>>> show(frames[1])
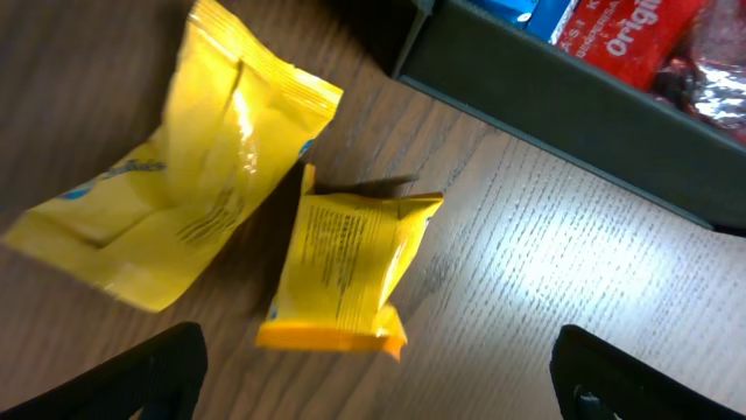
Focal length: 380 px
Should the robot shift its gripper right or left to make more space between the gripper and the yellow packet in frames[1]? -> Right.
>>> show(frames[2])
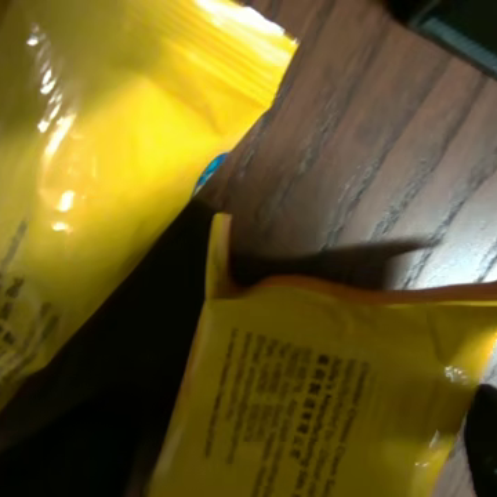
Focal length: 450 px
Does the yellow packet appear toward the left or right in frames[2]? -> Right.
